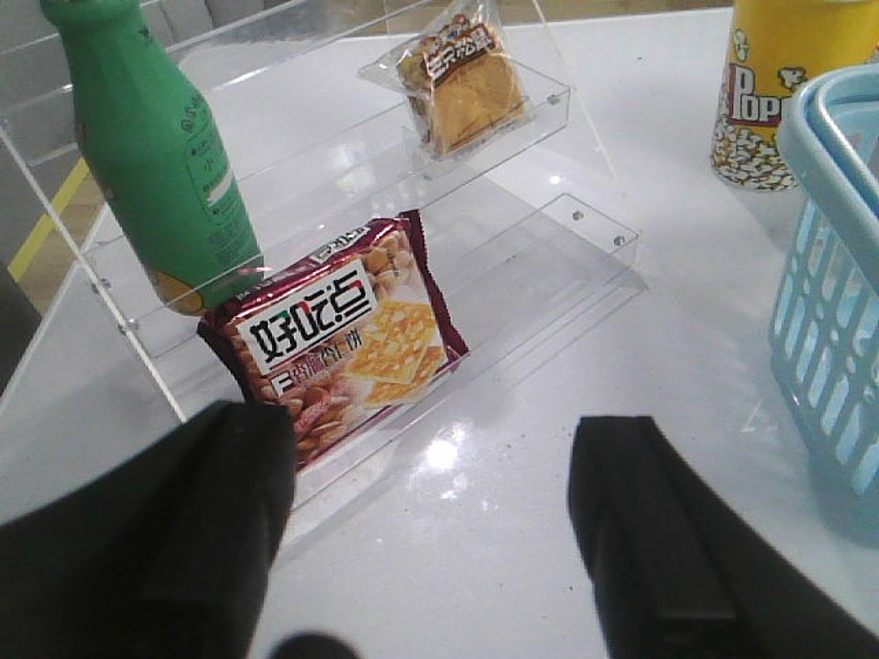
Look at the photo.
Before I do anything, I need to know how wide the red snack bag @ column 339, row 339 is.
13.5 cm
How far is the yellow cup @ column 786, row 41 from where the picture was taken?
48.9 cm
